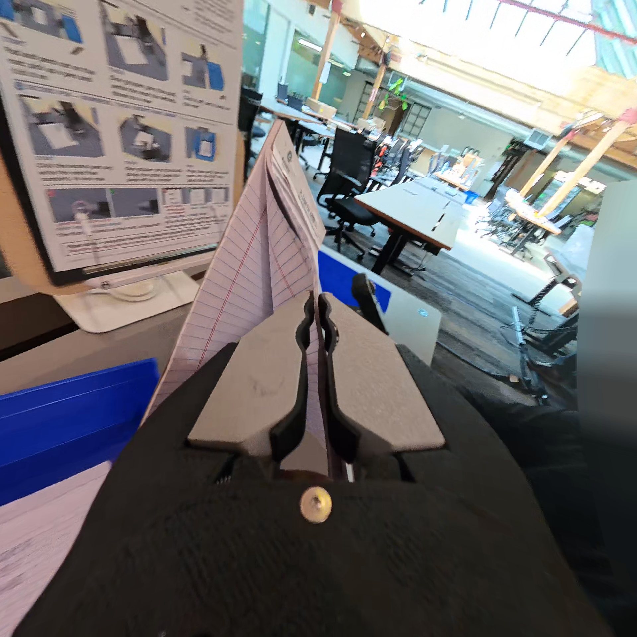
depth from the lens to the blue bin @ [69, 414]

around 30.9 cm

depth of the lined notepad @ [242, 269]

around 13.2 cm

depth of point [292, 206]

around 13.2 cm

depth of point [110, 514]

around 5.2 cm

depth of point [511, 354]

around 248.8 cm

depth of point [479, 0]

around 466.2 cm

